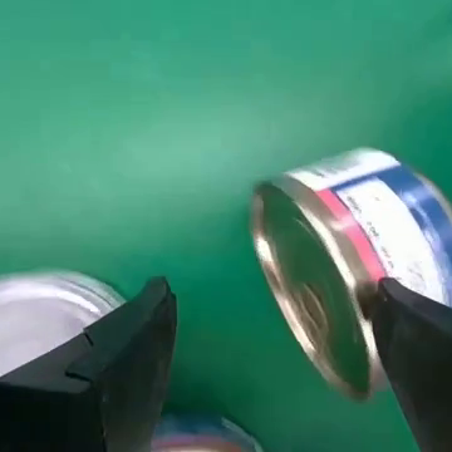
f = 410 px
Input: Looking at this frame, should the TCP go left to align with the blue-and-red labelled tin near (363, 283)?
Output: No.
